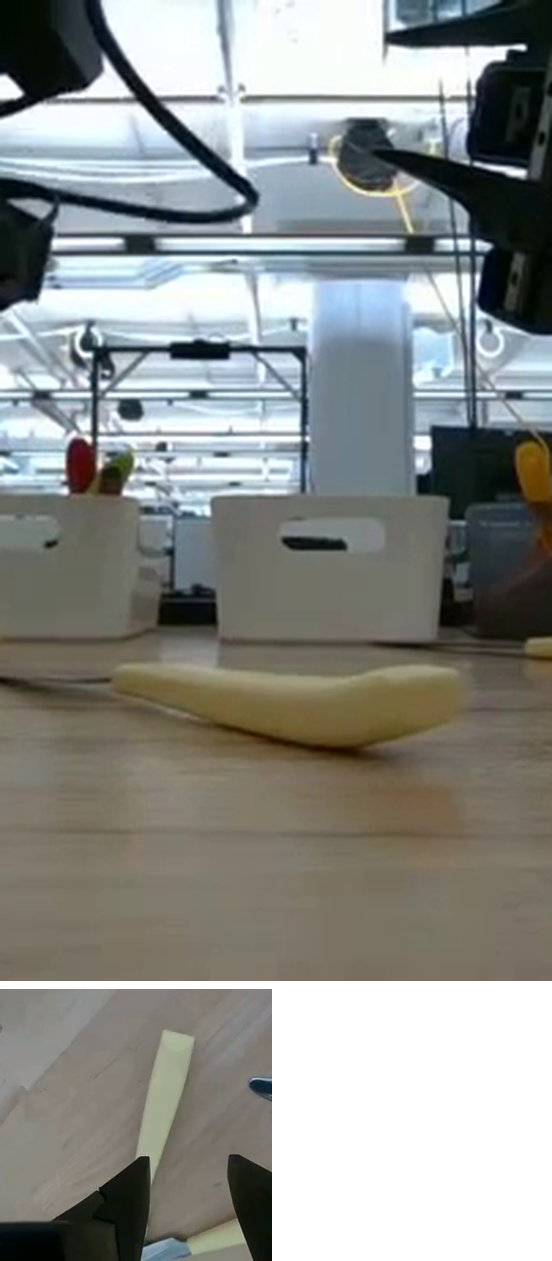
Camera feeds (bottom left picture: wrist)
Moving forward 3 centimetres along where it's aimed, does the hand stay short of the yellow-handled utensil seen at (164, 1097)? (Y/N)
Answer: Y
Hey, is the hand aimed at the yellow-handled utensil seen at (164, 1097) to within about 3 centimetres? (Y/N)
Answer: Y
